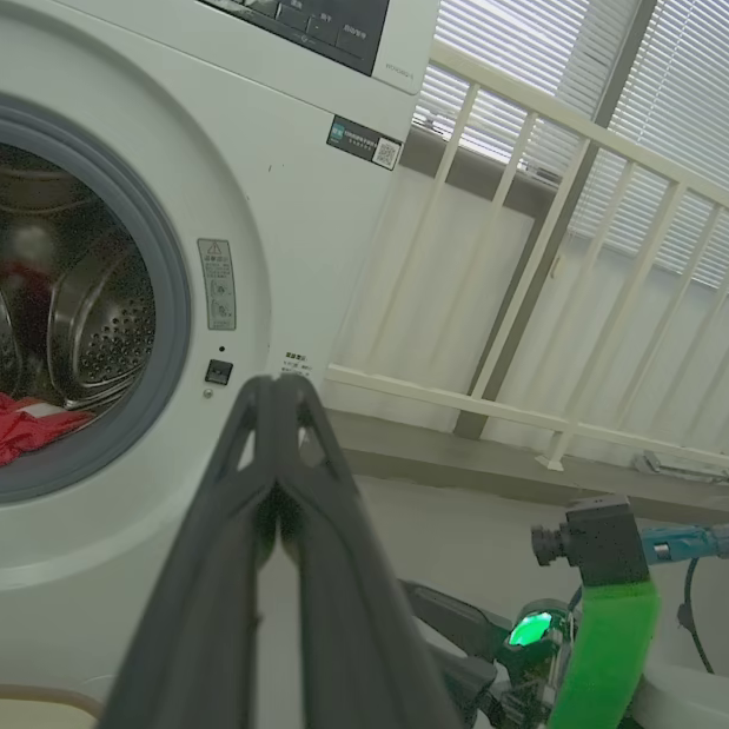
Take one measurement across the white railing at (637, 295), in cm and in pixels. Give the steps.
Real size: about 89.1 cm
Edges: (577, 453), (686, 168)
Size in the image = sqrt((686 - 577)^2 + (453 - 168)^2) = 305 px
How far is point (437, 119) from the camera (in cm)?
140.5
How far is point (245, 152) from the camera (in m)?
0.428
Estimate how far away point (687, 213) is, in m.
1.618
